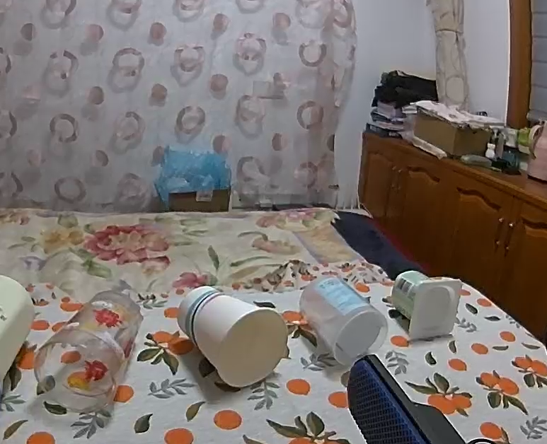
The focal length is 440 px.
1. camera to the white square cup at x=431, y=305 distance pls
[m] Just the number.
0.434
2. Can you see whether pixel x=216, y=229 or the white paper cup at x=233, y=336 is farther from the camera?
pixel x=216, y=229
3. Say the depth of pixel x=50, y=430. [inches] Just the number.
10.3
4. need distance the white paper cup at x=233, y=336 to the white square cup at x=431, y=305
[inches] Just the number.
8.9
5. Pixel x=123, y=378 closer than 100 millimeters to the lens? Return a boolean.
false
